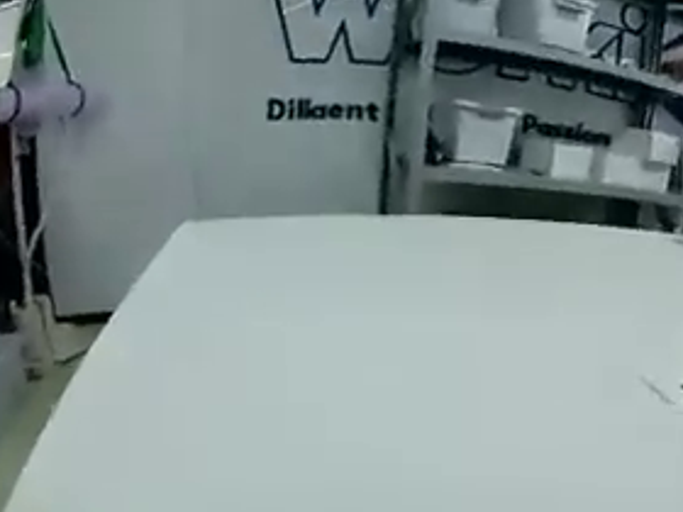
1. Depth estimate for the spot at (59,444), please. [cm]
27.7cm
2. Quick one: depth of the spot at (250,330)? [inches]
17.0in
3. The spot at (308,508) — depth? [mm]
229mm
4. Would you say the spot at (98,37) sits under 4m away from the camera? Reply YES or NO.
YES
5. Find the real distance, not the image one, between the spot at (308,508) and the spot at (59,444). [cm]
17.3cm
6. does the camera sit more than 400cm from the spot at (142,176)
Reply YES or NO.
NO
